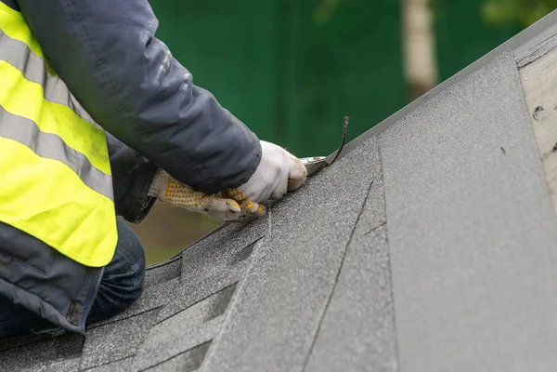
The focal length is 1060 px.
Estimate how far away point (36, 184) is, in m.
1.465
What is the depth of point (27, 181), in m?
1.456
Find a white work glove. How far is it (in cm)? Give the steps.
Pixel: (200, 200)
Opposite edges: (151, 184), (264, 214)
Apparent span = sqrt((264 - 151)^2 + (214 - 184)^2) = 117 px
Actual span: about 19.0 cm
Depth = focal length * actual span / apparent span = 1060 * 19.0 / 117 = 172.1 cm
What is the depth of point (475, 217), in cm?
130.4
